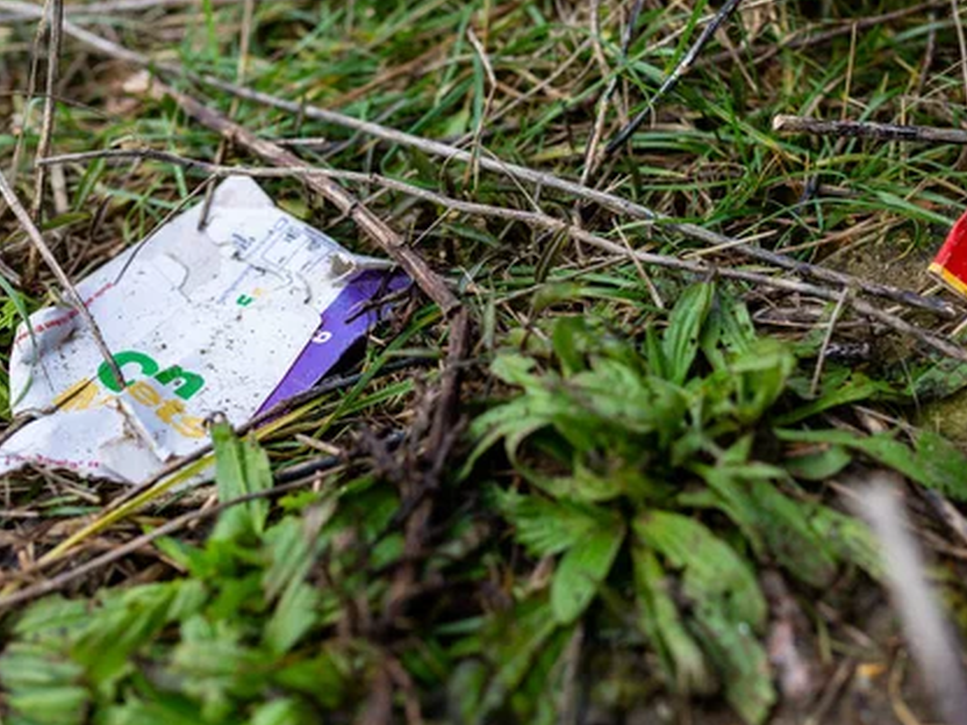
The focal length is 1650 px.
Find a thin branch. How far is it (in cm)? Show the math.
Pixel: (452, 205)
Opposite edges: (54, 156), (842, 296)
Span in pixels = √((842 − 54)² + (296 − 156)²) = 800 px
Real span ≈ 27.3 cm
Distance from the camera = focal length × real span / span in pixels = 1650 × 27.3 / 800 = 56.3 cm
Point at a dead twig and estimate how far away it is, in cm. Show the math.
Pixel: (498, 170)
Opposite edges: (3, 3), (951, 310)
Span in pixels = √((951 − 3)² + (310 − 3)²) = 996 px
Real span ≈ 34.2 cm
Distance from the camera = focal length × real span / span in pixels = 1650 × 34.2 / 996 = 56.7 cm
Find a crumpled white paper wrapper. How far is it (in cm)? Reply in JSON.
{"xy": [189, 340], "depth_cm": 56.6}
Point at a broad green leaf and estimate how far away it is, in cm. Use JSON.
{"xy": [940, 470], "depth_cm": 49.2}
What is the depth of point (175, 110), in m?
0.671
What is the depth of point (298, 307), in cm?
56.6
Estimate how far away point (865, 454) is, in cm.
50.0
